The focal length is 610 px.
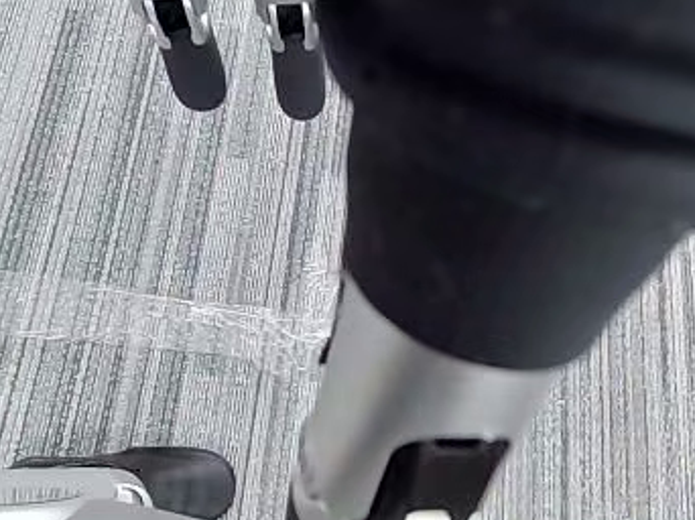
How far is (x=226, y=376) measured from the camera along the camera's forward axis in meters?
0.60

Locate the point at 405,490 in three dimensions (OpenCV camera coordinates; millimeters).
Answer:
(9, 35, 97)

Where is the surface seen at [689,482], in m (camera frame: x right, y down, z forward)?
(0.396, 0.255, 0.716)

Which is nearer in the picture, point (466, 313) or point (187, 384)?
point (466, 313)

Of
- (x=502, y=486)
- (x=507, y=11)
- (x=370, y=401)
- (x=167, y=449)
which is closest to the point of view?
(x=507, y=11)

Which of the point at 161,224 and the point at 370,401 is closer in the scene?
the point at 370,401

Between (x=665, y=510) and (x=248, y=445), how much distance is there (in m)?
0.47

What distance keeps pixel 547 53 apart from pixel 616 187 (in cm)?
1.3

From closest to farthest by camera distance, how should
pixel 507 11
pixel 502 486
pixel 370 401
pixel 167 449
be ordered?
pixel 507 11
pixel 370 401
pixel 167 449
pixel 502 486

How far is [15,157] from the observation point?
591 mm

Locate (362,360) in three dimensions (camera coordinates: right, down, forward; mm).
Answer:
(2, 12, 76)

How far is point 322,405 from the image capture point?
0.292 feet

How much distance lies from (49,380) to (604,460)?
57.2 cm

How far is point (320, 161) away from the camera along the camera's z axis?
0.67m

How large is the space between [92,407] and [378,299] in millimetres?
559

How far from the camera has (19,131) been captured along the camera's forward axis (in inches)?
23.50

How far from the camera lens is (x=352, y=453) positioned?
0.09 metres

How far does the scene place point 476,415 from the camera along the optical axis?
2.90 inches

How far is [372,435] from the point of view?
0.267ft

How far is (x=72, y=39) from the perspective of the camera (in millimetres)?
628

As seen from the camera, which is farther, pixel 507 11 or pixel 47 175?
pixel 47 175

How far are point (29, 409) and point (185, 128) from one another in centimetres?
29.6

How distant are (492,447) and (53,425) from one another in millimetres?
556
